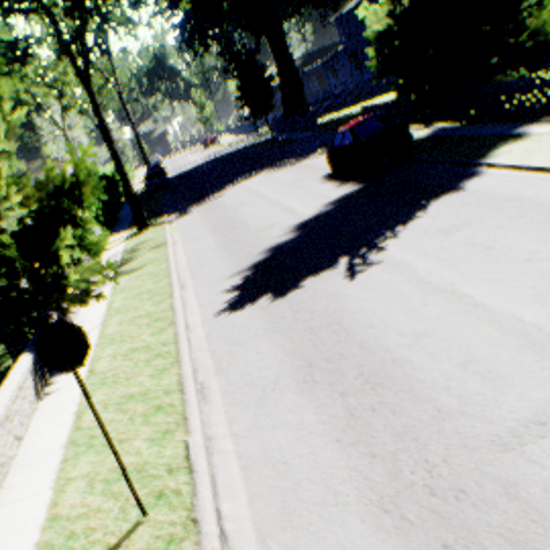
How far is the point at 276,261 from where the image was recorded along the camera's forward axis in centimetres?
1672

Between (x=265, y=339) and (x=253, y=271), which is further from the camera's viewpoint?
(x=253, y=271)

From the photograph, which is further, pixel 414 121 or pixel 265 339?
pixel 414 121

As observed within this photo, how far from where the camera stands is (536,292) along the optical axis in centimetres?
950

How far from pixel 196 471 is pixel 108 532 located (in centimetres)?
125

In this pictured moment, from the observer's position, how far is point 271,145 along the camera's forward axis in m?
55.6

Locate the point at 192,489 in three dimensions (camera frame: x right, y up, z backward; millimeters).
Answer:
(-920, -2382, -6900)

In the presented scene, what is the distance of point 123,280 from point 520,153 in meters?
11.9

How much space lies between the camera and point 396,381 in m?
8.16

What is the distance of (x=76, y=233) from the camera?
52.8ft

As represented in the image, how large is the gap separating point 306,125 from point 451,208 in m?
40.8

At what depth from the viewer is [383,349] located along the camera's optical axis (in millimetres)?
9274

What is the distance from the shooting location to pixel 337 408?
798cm

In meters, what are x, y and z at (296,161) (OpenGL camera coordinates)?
(1.01, 5.76, -37.80)

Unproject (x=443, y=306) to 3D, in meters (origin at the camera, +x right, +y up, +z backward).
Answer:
(2.49, -0.54, -10.12)

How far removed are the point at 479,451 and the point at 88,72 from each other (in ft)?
92.9

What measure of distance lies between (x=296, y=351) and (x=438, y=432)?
12.7ft

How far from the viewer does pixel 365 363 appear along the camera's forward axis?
9.00m

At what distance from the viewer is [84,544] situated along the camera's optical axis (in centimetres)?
645

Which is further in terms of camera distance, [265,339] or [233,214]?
[233,214]

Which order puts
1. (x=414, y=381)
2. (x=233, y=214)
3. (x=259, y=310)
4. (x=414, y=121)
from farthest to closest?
(x=414, y=121)
(x=233, y=214)
(x=259, y=310)
(x=414, y=381)

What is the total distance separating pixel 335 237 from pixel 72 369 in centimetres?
1151

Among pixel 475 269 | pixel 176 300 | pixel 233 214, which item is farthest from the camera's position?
pixel 233 214
